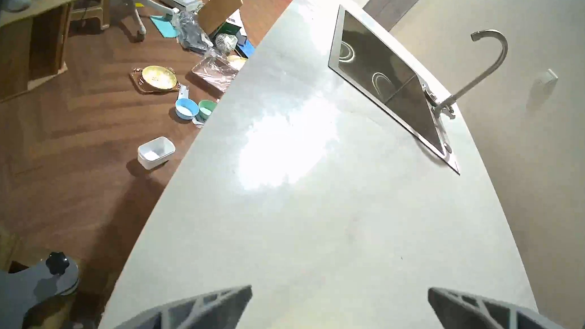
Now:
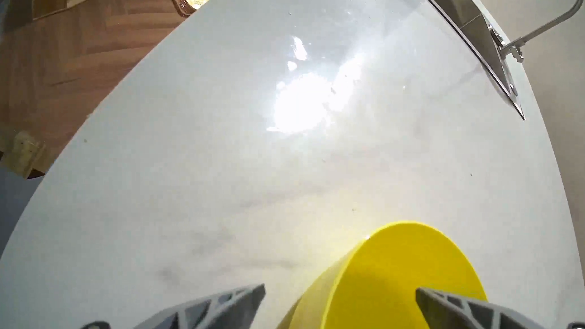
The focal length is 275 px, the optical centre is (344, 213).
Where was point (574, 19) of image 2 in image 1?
[507, 57]
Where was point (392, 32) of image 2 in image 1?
[324, 148]
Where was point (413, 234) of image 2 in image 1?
out of view
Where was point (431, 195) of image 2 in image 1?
[365, 292]
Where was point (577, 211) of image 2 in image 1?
[528, 239]
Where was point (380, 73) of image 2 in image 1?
[314, 196]
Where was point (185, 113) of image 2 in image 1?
[167, 295]
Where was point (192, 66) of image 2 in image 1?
[165, 253]
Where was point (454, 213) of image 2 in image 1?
[387, 300]
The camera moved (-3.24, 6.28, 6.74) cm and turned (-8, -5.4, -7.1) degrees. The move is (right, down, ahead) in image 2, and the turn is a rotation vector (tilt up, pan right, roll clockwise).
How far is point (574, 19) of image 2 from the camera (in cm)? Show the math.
Same point in image 1: (507, 57)
Lens distortion: too large to triangulate
Depth by eye ≈ 103.5 cm
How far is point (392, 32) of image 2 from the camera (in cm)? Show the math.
Same point in image 1: (324, 148)
Lens distortion: too large to triangulate
Depth by eye ≈ 29.4 cm
